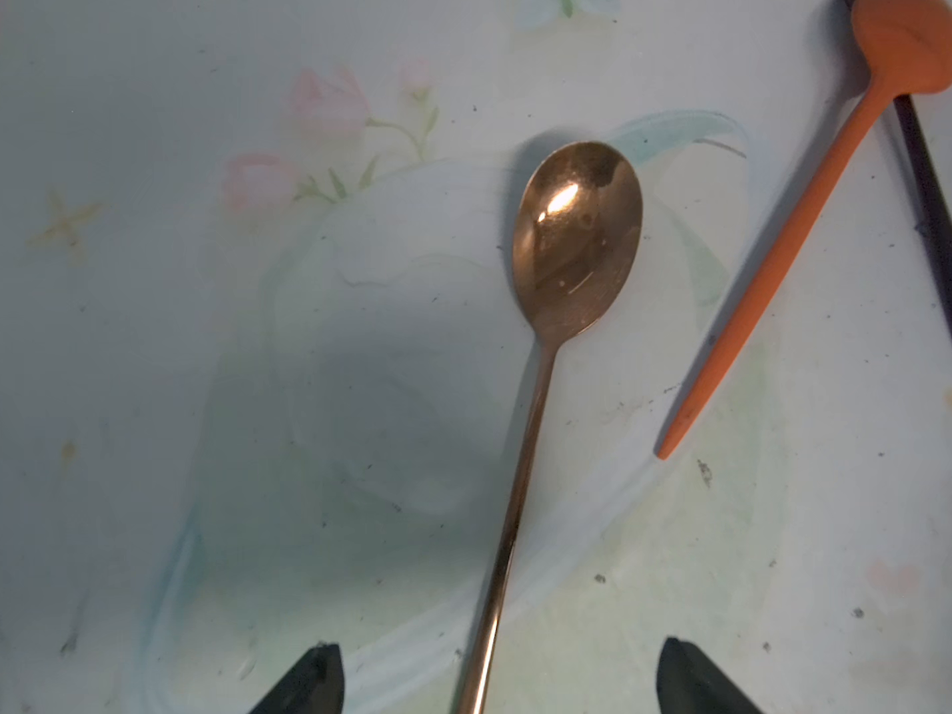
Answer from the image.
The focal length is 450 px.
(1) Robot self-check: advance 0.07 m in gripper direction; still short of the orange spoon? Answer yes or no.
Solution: yes
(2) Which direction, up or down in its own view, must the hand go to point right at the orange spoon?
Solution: up
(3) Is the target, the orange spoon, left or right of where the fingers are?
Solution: right
